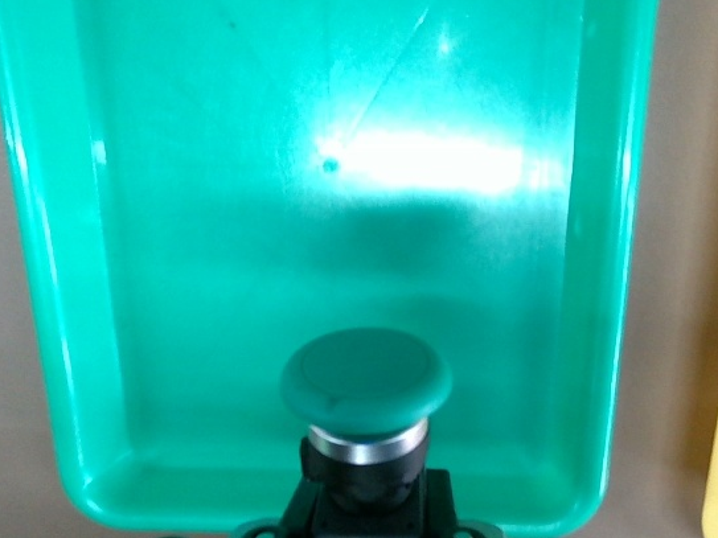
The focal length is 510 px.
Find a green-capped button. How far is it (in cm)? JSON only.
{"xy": [359, 382], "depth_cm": 11.6}
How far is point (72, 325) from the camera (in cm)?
22.7
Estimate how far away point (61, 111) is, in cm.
21.2
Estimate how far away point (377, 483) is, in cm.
11.7
